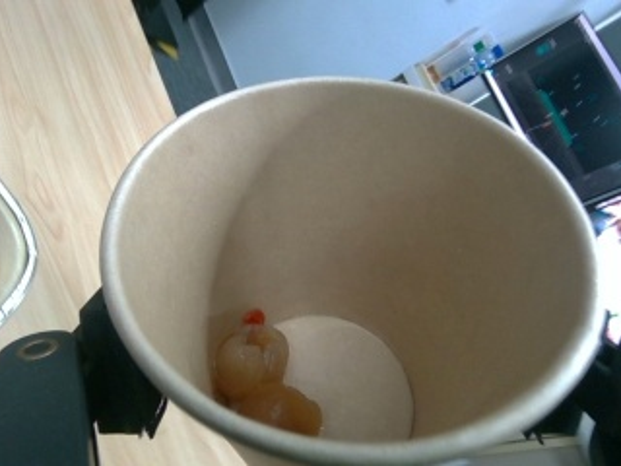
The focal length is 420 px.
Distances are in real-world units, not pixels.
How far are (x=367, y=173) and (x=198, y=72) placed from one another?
1747 millimetres

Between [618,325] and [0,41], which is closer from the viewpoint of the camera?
[0,41]

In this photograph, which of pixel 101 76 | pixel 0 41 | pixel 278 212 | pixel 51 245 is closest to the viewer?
pixel 278 212

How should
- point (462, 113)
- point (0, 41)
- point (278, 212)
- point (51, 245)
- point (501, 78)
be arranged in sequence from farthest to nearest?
point (501, 78) > point (0, 41) > point (51, 245) > point (278, 212) > point (462, 113)

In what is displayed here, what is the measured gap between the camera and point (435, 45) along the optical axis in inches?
52.80

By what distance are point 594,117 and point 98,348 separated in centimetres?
183.6

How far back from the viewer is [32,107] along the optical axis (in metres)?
0.353

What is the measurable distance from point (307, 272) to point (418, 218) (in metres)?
0.051

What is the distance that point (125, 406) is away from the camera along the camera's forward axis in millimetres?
72

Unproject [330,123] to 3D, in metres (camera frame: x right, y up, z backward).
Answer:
(0.005, 0.028, -0.109)

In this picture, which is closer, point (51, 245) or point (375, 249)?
point (375, 249)

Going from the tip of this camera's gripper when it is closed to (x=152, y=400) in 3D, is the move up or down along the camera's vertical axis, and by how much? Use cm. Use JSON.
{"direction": "down", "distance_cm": 2.1}

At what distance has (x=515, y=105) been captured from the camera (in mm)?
1633

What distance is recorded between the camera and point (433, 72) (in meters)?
1.419

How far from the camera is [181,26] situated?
1673mm

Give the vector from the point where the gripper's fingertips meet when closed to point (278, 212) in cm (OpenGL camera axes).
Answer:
(-1.2, 1.5, -1.8)

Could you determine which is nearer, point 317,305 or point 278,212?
point 278,212

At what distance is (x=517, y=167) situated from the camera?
0.089 metres

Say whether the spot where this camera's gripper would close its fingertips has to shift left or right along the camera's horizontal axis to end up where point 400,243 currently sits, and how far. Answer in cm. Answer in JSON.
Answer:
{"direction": "right", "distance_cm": 2.6}

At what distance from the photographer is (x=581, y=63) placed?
1543mm

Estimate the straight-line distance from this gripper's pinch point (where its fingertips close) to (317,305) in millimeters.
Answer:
58

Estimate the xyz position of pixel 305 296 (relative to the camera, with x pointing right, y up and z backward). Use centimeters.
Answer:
(-0.2, -2.4, -16.4)

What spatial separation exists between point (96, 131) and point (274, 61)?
1369mm

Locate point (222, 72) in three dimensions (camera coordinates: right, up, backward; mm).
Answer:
(-374, 675, -1755)

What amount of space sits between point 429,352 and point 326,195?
0.058 m

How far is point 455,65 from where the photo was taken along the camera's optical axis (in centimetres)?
143.1

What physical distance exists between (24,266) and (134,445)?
19.5 cm
